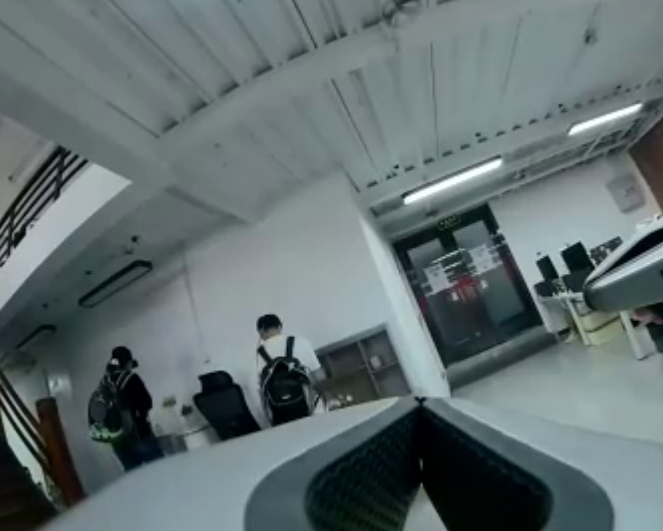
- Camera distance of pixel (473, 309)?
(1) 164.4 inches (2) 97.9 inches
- (1)
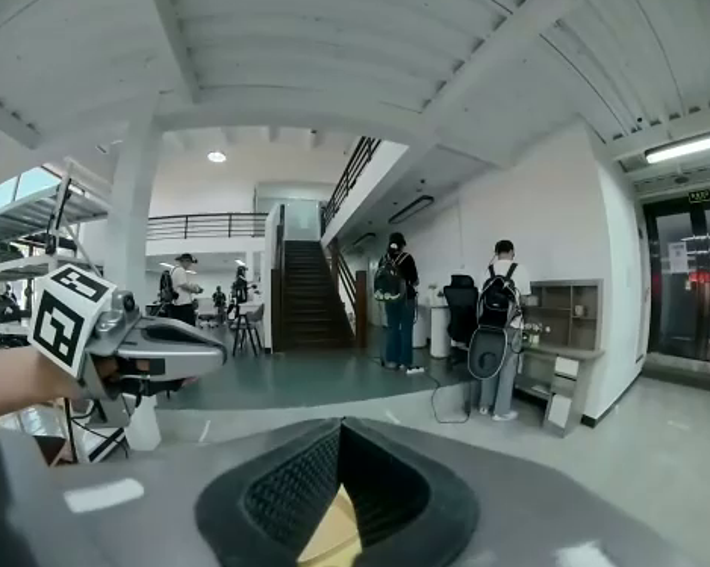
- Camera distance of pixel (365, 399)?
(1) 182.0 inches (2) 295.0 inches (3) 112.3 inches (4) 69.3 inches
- (4)
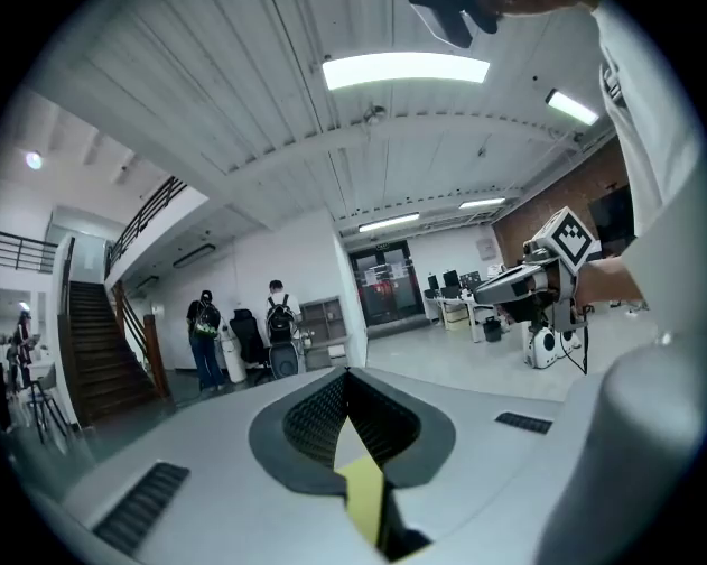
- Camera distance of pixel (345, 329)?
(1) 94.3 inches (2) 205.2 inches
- (1)
